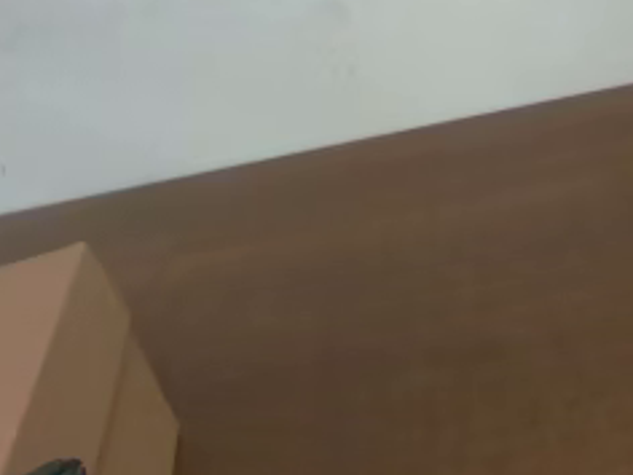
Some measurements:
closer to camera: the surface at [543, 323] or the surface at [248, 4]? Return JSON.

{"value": "surface at [543, 323]"}

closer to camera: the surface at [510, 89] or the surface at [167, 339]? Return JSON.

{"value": "surface at [167, 339]"}

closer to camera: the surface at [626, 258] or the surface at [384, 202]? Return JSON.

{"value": "surface at [626, 258]"}

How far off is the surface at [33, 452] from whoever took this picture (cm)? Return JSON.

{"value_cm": 27.6}

